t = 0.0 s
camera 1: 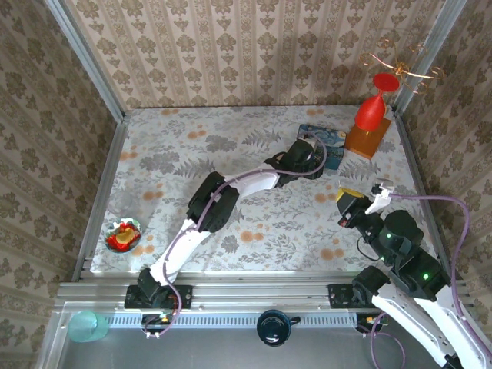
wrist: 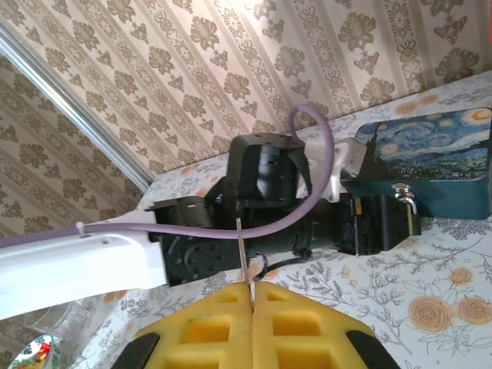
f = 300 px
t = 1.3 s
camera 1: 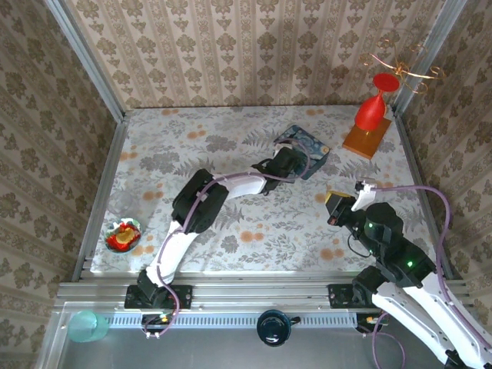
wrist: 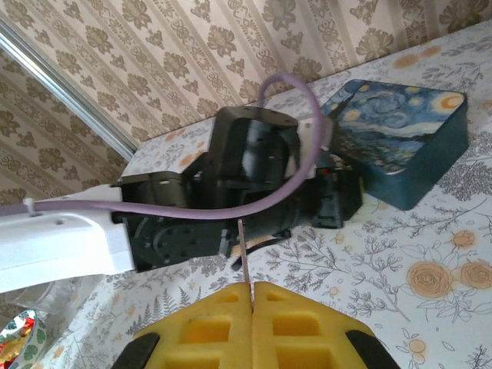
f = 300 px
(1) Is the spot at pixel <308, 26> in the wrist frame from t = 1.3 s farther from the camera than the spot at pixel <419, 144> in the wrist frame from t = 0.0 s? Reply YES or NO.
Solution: YES
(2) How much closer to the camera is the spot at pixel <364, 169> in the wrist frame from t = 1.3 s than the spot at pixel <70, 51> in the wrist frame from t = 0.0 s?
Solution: 42 cm
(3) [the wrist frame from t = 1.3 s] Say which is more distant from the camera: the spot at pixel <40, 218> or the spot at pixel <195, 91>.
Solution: The spot at pixel <195, 91>
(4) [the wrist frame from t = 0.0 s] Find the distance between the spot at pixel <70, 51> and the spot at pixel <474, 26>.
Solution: 89 cm
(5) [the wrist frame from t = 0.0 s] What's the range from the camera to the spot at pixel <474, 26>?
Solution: 51 cm
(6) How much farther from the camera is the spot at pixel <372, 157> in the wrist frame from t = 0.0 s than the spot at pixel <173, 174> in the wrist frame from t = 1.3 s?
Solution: 15 cm
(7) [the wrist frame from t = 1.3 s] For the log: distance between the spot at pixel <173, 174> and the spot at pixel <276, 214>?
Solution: 10 cm
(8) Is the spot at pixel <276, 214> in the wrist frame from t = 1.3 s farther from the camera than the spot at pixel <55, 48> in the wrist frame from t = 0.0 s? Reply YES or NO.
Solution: NO
